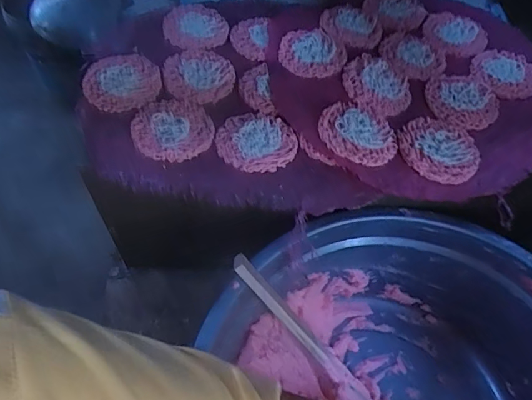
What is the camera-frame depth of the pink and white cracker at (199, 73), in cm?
48.6
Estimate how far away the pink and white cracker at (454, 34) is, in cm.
56.0
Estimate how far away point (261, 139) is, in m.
0.435
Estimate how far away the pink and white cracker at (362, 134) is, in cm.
44.2
